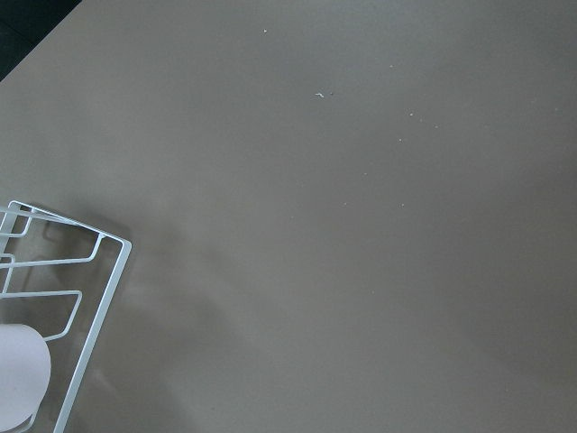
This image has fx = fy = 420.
Please report the distance between the lens and point column 476, row 46. About 37.4 centimeters
Length of the straight line joining point column 442, row 57 and point column 566, row 57? About 10.4 centimeters
Guess how far point column 240, row 160 is from the lens. About 39.2 centimeters
What's the as-the-crow-flies distance from point column 177, row 386 to point column 476, row 46? About 40.3 centimeters
What's the distance to point column 442, row 57 from the camera position? About 37.7 centimeters
What's the as-the-crow-flies distance from point column 354, row 183 to point column 413, row 303? About 11.4 centimeters
Distance of point column 177, row 386 from camera < 64 centimeters? Reply YES or NO. YES
